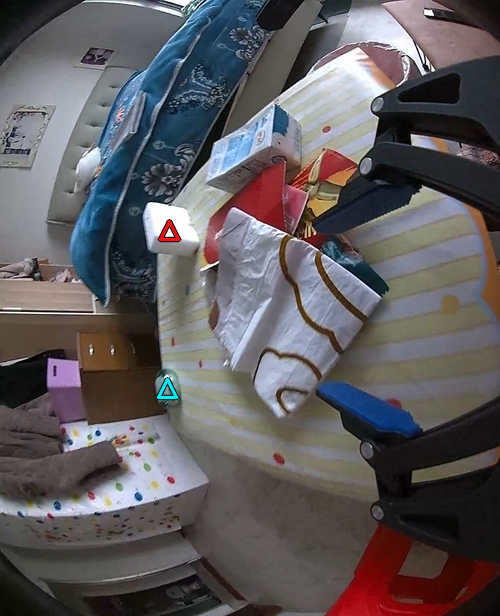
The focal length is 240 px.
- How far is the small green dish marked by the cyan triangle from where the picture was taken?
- About 34.4 cm from the camera.
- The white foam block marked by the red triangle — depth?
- Its depth is about 29.0 cm.
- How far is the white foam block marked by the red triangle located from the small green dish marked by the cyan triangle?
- It's about 23.9 cm.
